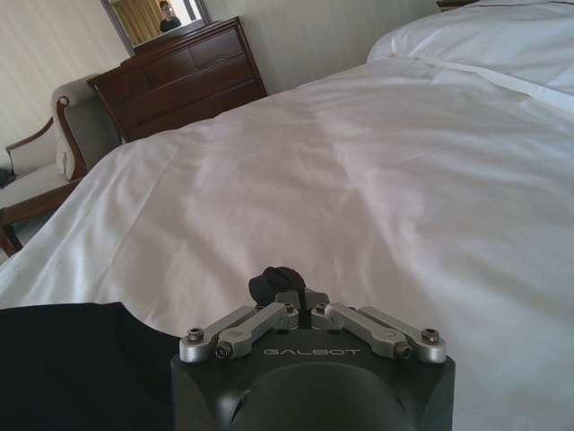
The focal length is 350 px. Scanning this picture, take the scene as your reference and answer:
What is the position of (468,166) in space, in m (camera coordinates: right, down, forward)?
(0.229, -0.063, 0.433)

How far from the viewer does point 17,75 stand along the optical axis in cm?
285.8

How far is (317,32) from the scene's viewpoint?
286.5 cm

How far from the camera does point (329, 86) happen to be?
3.356 feet

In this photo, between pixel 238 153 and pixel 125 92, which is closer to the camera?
pixel 238 153

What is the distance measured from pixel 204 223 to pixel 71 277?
0.230 metres

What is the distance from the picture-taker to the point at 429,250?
0.346 meters

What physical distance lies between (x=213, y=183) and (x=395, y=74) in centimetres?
56.9

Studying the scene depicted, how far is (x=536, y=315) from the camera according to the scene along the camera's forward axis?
0.258 metres

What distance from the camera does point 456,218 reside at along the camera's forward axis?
0.365 meters

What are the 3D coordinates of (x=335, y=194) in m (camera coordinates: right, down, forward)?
(0.073, -0.032, 0.493)

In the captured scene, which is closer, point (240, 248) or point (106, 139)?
point (240, 248)

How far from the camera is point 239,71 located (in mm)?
2517

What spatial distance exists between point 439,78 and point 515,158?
1.359 ft

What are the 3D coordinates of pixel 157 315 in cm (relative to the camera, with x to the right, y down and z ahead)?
(-14.8, 11.5, 40.8)

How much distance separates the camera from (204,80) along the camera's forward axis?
252.8cm

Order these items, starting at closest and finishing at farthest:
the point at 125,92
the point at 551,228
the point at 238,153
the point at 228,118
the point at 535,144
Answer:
the point at 551,228, the point at 535,144, the point at 238,153, the point at 228,118, the point at 125,92

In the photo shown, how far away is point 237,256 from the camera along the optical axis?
1.468ft

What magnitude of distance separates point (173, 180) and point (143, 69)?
2108 millimetres

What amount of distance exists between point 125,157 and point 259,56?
218.2 cm

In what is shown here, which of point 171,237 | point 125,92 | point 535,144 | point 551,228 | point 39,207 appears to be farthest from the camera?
point 125,92

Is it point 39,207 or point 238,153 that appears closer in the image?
point 238,153

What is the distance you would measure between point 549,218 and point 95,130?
2.944 metres
